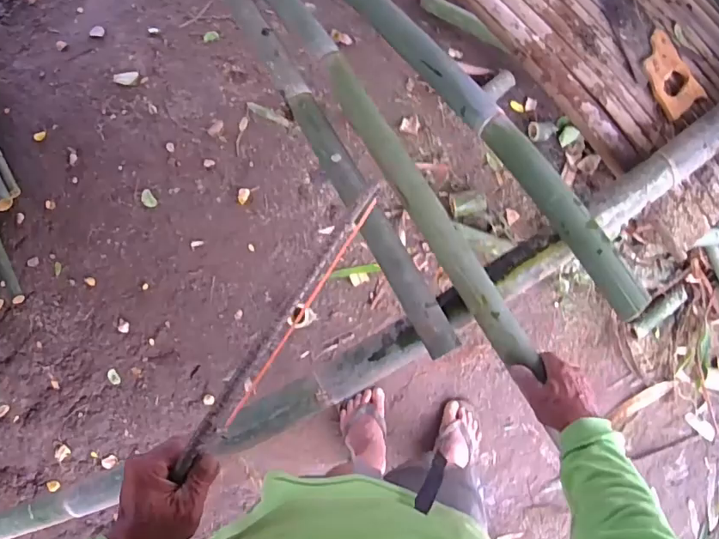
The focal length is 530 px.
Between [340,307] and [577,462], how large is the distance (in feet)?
2.899

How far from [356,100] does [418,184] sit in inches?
6.23

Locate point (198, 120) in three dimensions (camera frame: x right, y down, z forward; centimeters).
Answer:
(-45.5, -42.4, 141.6)

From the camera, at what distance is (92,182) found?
138.8 centimetres

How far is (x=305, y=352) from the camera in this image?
4.249 feet

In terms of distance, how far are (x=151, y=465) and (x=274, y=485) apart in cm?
18.8

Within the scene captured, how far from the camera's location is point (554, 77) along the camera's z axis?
801 millimetres

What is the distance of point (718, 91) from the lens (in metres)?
0.779

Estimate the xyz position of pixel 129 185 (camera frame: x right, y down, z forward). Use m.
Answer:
(-0.651, -0.235, 1.390)

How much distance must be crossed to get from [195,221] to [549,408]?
1054 millimetres

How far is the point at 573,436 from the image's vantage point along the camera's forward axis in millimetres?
543

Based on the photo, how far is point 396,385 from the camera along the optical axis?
1279 mm

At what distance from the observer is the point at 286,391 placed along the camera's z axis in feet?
2.429

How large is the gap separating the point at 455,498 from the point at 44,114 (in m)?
1.602

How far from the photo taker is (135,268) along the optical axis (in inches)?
52.62

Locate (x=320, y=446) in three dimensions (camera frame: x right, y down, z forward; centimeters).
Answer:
(-9.0, 44.4, 127.1)

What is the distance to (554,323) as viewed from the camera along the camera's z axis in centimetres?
129.2

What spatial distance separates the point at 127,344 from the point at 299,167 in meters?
0.658
